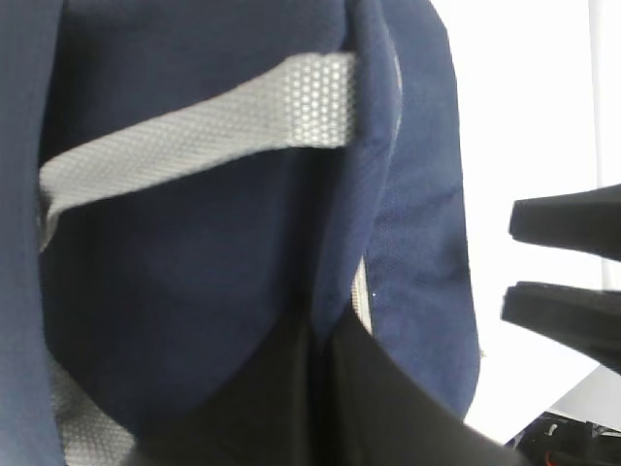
Work out how far the point at [210, 177] is from the camera's viewpoint. Give it in cm. Round it. about 11 centimeters
20 centimeters: is the point at [504, 382] farther than that from the camera? yes
How far does the point at [349, 327] lie from the point of view of this shot (cm)? Round it. about 10 centimeters
The point at [494, 173] is how far from the point at [602, 115] (cm)? Round it. about 30 centimeters
Find the distance between the point at [602, 115] and the camera. Give it in cm. Round it. about 73 centimeters
